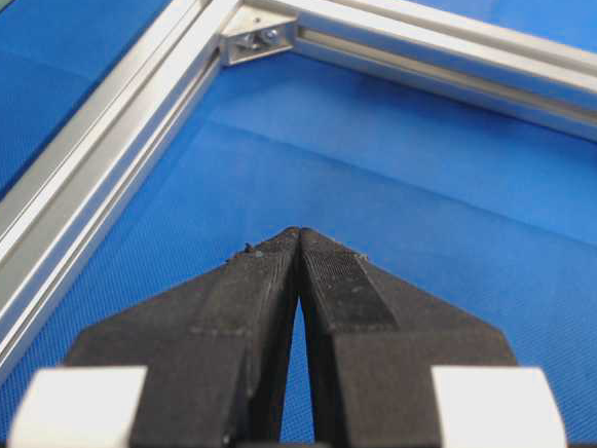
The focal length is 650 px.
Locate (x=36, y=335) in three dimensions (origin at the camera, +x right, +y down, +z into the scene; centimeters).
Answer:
(-9.4, 4.0, 23.4)

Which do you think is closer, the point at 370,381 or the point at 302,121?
the point at 370,381

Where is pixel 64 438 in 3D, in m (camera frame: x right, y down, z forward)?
(-0.022, 0.021, 0.062)

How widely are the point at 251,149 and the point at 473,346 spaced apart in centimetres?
23.0

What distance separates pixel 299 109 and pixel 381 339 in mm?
247

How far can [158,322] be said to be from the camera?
0.270ft

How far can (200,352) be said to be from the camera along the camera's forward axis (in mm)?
73

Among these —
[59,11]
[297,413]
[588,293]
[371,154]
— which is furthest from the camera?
[59,11]

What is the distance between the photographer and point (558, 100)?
0.984 feet

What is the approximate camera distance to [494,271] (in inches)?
10.45

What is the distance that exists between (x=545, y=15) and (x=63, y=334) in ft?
1.012

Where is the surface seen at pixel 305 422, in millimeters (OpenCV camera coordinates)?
(2, 68, 224)

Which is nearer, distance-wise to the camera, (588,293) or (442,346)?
(442,346)

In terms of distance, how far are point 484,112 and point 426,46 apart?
46mm

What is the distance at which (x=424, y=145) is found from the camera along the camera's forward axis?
30.3 cm

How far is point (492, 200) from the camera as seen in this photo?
28.6 centimetres

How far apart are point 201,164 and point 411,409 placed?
0.233 meters

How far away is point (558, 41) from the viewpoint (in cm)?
35.9

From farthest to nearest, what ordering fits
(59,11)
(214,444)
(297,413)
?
(59,11)
(297,413)
(214,444)

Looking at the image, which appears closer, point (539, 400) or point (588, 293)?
point (539, 400)

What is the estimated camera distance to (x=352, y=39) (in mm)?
316

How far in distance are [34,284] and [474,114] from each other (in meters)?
0.212

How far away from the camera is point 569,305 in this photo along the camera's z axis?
10.16 inches
